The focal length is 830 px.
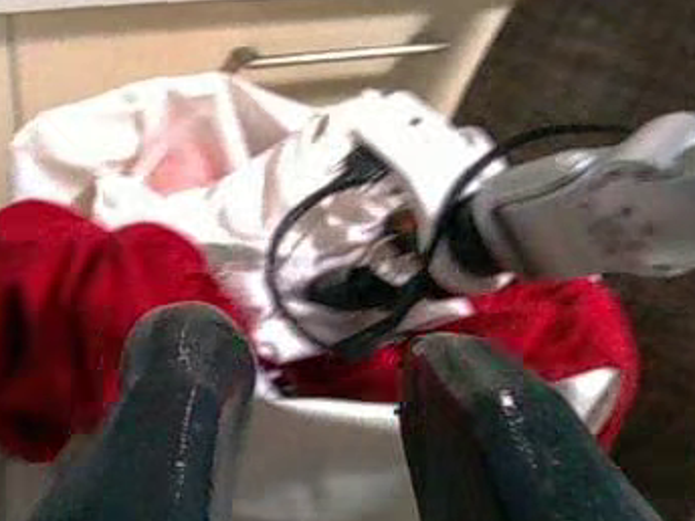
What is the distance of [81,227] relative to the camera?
0.349 metres

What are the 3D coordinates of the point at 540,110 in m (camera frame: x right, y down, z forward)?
(0.163, -0.129, 0.737)

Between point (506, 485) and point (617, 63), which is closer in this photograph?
point (506, 485)

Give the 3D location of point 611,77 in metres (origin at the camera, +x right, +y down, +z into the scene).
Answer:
(0.208, -0.146, 0.691)

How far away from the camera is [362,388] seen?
418 mm

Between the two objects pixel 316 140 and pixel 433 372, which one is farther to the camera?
pixel 316 140

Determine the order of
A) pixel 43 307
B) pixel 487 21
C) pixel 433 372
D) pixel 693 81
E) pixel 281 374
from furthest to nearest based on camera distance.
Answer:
pixel 487 21 > pixel 693 81 > pixel 281 374 > pixel 43 307 > pixel 433 372

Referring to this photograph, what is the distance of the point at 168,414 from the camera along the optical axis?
72mm

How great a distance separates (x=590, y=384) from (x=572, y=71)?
14.75 inches

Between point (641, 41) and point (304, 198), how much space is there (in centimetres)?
34.3

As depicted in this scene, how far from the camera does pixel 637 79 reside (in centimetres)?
67.3

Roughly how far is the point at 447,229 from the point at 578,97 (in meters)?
0.341

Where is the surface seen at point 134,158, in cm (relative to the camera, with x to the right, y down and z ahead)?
(-13.2, -6.3, 50.1)

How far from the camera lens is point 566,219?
14.96 inches

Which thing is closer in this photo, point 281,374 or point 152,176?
point 281,374

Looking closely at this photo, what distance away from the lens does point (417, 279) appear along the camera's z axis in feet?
1.401

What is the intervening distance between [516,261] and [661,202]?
0.266 feet

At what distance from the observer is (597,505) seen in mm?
67

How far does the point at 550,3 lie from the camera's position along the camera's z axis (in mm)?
741

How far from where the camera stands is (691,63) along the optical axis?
64.3 cm

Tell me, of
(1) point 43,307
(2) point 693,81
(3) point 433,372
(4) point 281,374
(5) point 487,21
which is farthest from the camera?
(5) point 487,21

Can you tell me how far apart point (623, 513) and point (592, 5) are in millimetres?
703

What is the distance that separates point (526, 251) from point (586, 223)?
3.7 cm
